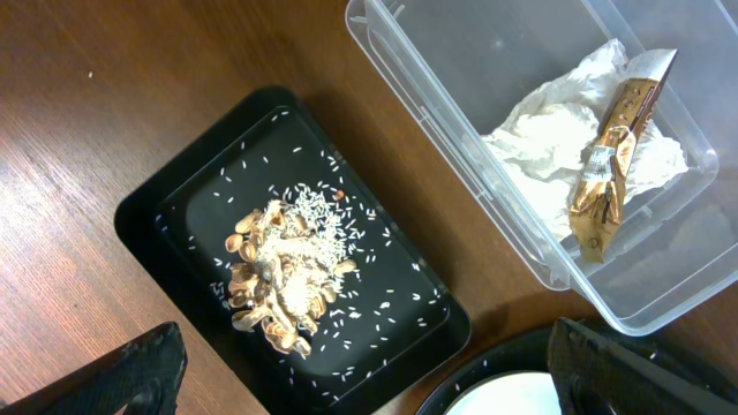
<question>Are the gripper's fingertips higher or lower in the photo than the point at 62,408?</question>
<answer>higher</answer>
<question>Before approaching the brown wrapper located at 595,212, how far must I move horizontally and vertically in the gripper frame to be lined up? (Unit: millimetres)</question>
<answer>183 mm right, 64 mm down</answer>
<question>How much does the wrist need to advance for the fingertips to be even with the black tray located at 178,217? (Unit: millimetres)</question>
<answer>~229 mm</answer>
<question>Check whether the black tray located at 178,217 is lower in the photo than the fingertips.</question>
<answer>no</answer>
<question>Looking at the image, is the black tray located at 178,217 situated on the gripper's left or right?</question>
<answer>left</answer>
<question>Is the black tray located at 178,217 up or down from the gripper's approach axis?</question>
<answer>down</answer>
